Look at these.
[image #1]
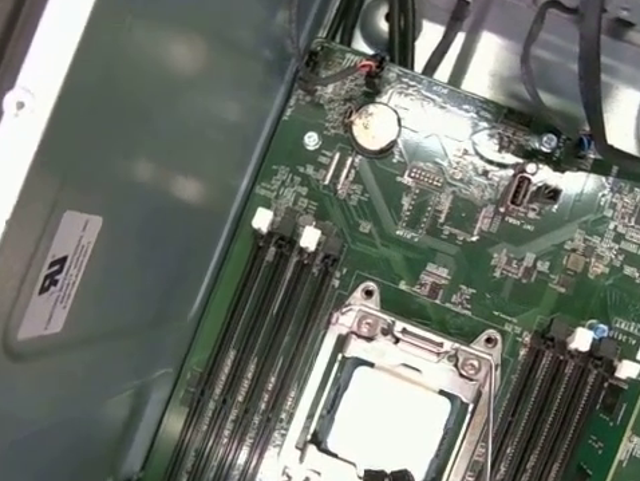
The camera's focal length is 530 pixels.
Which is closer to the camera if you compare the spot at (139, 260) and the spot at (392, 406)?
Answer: The spot at (139, 260)
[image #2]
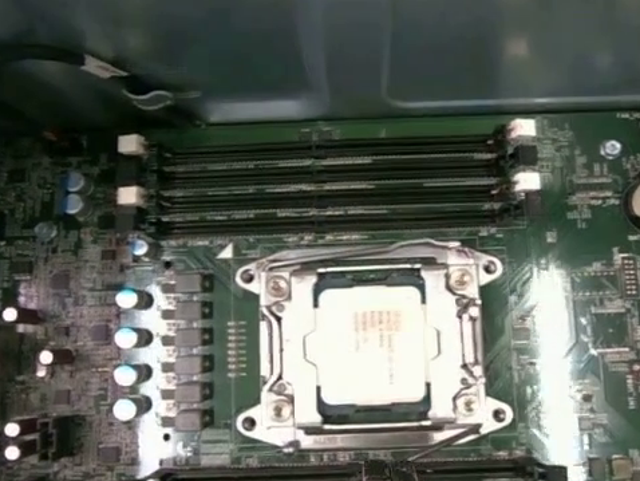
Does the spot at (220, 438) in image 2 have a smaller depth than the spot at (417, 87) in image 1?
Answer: Yes
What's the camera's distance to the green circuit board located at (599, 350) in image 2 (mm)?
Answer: About 193 mm
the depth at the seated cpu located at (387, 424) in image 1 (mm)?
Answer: About 211 mm
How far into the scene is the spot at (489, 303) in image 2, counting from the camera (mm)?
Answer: About 200 mm
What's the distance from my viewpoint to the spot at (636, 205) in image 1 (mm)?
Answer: About 216 mm
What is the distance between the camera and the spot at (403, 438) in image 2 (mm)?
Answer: About 191 mm
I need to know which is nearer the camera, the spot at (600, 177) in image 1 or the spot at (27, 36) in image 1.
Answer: The spot at (27, 36) in image 1
